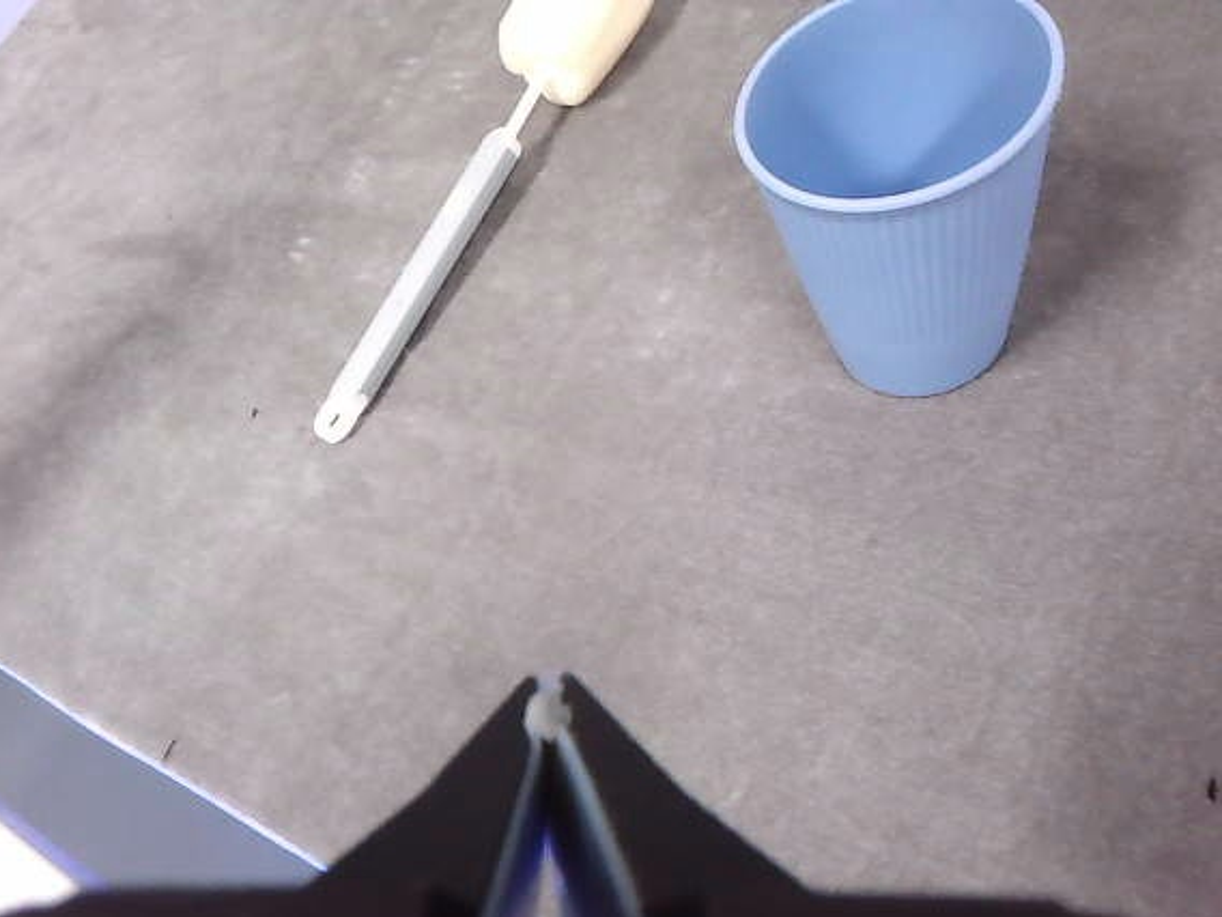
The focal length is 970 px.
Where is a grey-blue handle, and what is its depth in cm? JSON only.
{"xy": [459, 216], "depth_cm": 44.8}
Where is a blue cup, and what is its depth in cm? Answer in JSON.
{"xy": [893, 117], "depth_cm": 29.8}
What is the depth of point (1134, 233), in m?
0.330
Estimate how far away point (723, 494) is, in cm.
34.5
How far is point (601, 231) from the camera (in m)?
0.428
